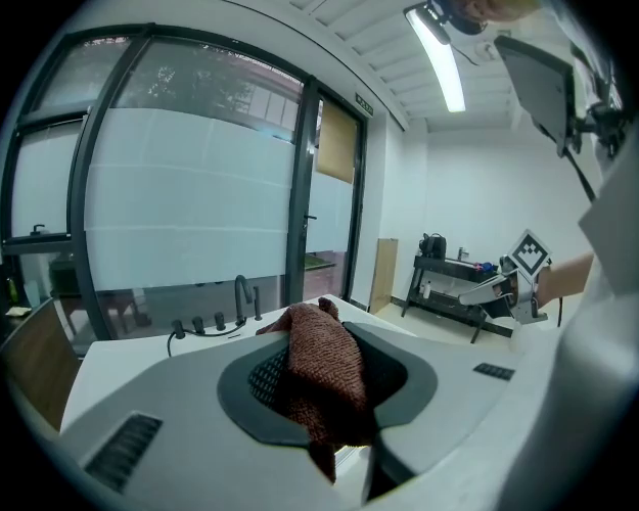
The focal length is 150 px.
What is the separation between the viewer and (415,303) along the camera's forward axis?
78.21 inches

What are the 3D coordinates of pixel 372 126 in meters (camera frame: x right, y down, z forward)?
(0.668, -1.644, 1.550)

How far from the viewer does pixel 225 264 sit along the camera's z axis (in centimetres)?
103.5

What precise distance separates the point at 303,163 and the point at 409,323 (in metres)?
2.095

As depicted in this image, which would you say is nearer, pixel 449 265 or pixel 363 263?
pixel 449 265

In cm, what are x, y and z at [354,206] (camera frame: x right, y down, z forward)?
(41.7, -58.6, 178.1)

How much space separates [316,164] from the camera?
1310 millimetres

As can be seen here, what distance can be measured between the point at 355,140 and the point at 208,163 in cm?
157.5

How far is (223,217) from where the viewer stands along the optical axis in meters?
0.968

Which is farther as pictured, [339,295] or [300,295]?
[339,295]

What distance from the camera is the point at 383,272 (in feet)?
6.163

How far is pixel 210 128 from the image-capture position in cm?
74.3

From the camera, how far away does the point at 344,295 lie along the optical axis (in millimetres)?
2022

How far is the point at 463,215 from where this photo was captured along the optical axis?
1518 millimetres

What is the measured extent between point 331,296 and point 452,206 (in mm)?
1977

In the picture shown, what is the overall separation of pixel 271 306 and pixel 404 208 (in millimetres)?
2075
